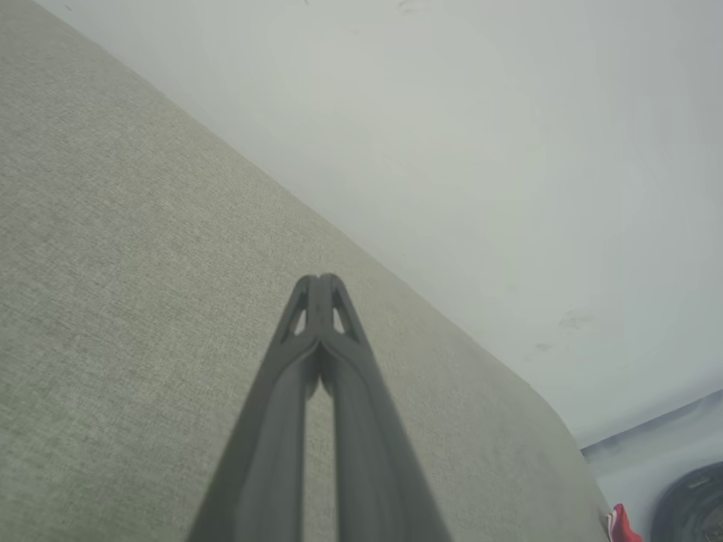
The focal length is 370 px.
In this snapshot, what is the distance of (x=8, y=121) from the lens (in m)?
0.203

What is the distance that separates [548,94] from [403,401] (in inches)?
20.92

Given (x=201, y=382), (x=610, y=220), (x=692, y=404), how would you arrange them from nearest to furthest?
(x=201, y=382), (x=610, y=220), (x=692, y=404)

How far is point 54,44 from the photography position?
285 mm

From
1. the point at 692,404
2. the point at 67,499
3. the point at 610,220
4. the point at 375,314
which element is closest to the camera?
the point at 67,499

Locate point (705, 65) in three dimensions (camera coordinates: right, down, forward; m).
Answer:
(0.523, -0.312, 0.561)

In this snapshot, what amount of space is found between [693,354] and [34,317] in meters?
1.238

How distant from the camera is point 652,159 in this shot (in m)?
0.647

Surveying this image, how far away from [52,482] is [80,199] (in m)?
0.155

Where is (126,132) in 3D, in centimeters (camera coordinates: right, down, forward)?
(-18.7, -11.1, 27.6)

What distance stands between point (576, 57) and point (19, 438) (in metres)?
0.725

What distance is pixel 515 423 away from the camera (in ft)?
1.498

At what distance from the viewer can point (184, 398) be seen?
18.6 cm

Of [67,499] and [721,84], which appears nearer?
[67,499]

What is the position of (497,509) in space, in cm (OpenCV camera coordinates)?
(11.4, 20.1, 32.3)

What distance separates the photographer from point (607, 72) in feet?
1.851

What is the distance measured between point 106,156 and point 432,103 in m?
0.484

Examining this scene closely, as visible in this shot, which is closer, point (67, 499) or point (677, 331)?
point (67, 499)

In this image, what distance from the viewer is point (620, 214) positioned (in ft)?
2.320

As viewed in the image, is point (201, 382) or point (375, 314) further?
point (375, 314)

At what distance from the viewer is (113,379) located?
6.55 inches

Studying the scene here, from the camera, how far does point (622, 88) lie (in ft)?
1.895

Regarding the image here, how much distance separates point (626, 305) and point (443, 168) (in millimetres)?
535
